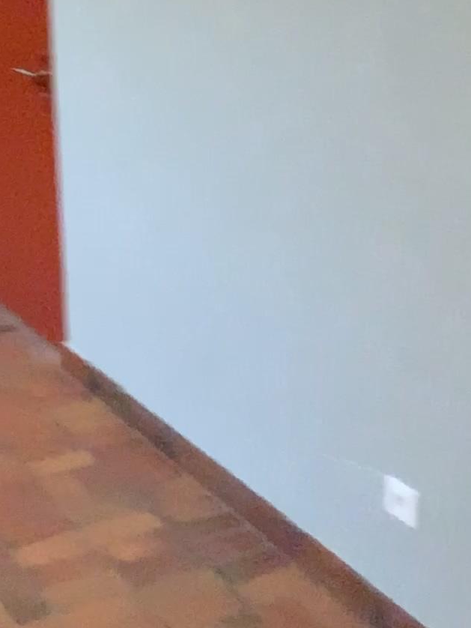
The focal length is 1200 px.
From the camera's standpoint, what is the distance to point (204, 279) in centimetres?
316

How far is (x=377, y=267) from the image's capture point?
8.08 ft

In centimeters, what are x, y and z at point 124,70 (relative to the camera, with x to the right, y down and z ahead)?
(-31, -68, 332)

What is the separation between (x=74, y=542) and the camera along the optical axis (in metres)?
3.01

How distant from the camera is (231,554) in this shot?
2962 millimetres

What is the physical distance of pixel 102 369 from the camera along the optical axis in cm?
389

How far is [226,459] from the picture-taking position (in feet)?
10.8

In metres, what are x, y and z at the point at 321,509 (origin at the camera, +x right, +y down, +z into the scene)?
(0.20, 0.46, 2.90)

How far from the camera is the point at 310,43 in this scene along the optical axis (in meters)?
2.53

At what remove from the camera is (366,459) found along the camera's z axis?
2658 mm

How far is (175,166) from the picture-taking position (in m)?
3.18

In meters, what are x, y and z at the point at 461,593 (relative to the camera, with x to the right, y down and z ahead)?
(0.45, 0.55, 2.47)
